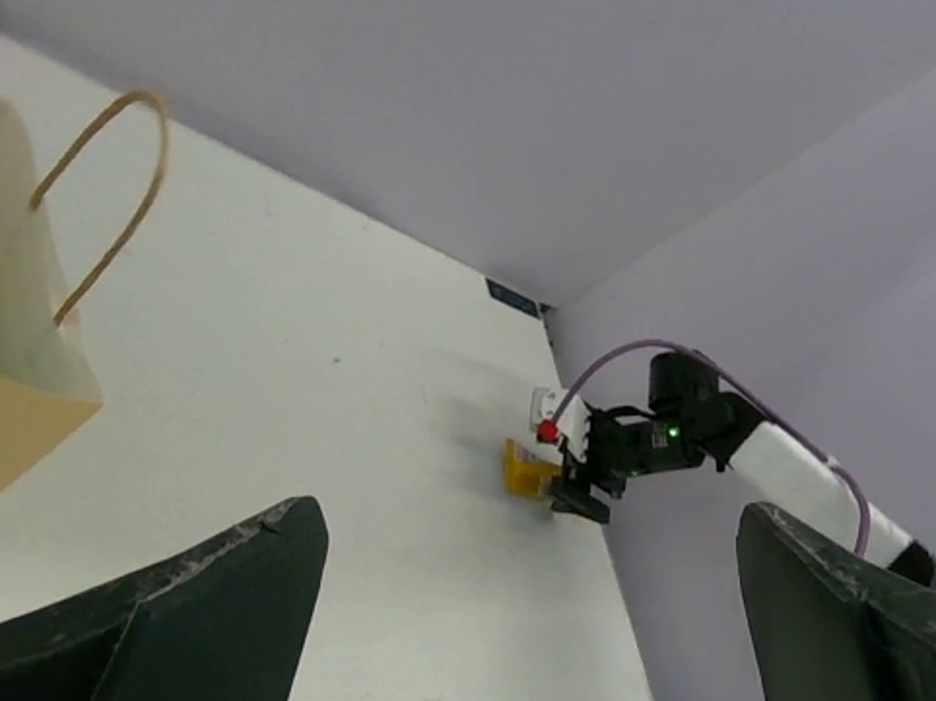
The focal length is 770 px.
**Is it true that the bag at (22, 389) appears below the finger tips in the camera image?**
No.

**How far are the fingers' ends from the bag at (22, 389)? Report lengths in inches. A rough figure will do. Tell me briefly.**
10 inches from the fingertips.

